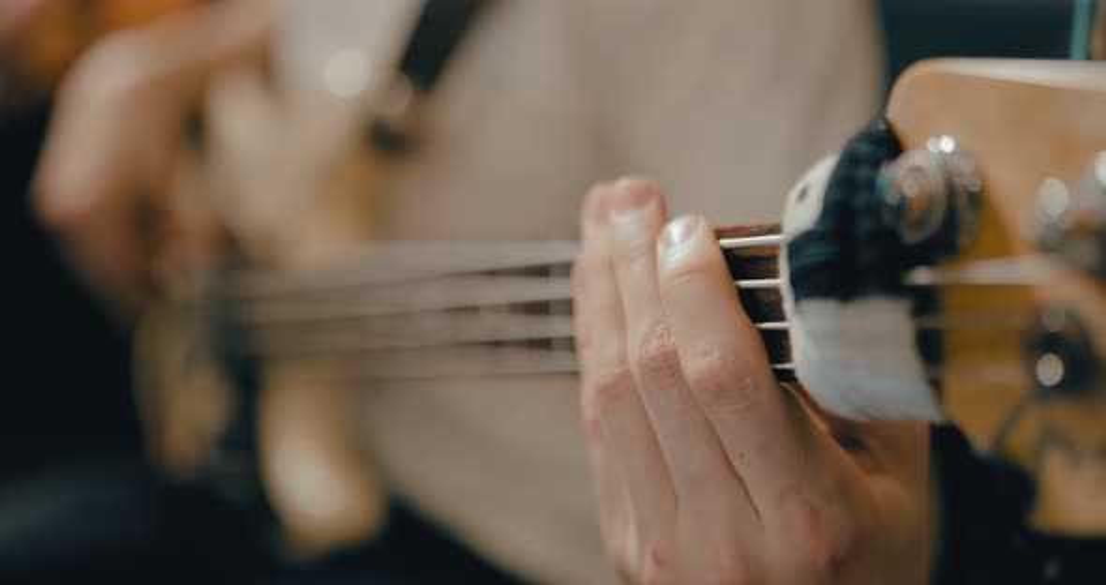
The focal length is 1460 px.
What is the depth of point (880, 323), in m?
0.34
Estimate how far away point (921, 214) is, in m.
0.33
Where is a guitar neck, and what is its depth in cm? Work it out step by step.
Pixel: (765, 297)
Edge pixels: (743, 227), (786, 381)
Apparent size = √((786 - 743)² + (381 - 227)²) = 160 px
Actual size ≈ 4.1 cm
Distance from the camera = focal length × actual size / apparent size = 1460 × 4.1 / 160 = 37.4 cm
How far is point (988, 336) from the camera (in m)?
0.34
